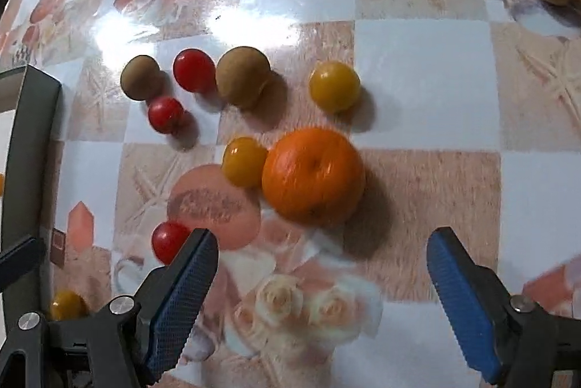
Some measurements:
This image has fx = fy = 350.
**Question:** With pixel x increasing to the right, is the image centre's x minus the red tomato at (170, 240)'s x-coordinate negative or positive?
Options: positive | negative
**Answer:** positive

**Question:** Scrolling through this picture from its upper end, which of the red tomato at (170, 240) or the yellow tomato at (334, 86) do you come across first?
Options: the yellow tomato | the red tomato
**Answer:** the yellow tomato

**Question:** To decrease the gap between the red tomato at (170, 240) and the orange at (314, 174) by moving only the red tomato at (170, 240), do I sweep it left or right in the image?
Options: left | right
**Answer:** right

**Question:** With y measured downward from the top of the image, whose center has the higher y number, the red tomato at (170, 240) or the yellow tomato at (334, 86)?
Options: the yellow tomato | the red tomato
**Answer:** the red tomato

